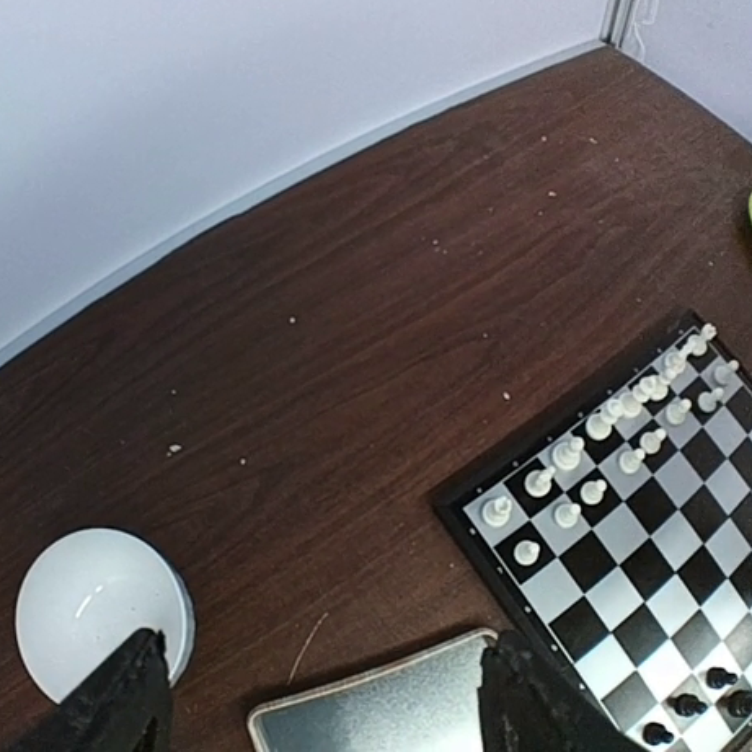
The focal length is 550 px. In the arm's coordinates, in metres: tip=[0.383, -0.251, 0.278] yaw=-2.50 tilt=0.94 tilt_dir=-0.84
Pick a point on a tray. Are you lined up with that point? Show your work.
Tray: pixel (385, 710)
Spot straight below the gripper: (370, 657)
Gap right in the image: about 0.010 m
Gap up in the image: about -0.036 m
Image right, in the arm's axes = (cos(yaw), sin(yaw)) = (cos(-2.50), sin(-2.50)) = (-0.801, -0.598)
Image up, in the arm's axes = (-sin(yaw), cos(yaw)) = (0.598, -0.801)
Move = gap right * image right + gap up * image up = 0.010 * (-0.801, -0.598) + (-0.036) * (0.598, -0.801) = (-0.030, 0.023) m
Target = tip + move = (0.383, -0.251) + (-0.030, 0.023) = (0.353, -0.228) m
Distance to move = sqrt((-0.030)^2 + 0.023^2) = 0.038 m
Lined up (within 0.02 m)? 0.038 >= 0.02, so no
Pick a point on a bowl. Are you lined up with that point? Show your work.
Bowl: pixel (93, 606)
Spot straight below the gripper: (370, 657)
Gap right in the image: about -0.183 m
Gap up in the image: about 0.023 m
Image right, in the arm's axes = (cos(yaw), sin(yaw)) = (cos(-2.50), sin(-2.50)) = (-0.801, -0.598)
Image up, in the arm's axes = (-sin(yaw), cos(yaw)) = (0.598, -0.801)
Move = gap right * image right + gap up * image up = -0.183 * (-0.801, -0.598) + 0.023 * (0.598, -0.801) = (0.160, 0.091) m
Target = tip + move = (0.383, -0.251) + (0.160, 0.091) = (0.543, -0.160) m
Distance to move = sqrt(0.160^2 + 0.091^2) = 0.184 m
Lined up (within 0.02 m)? 0.184 >= 0.02, so no
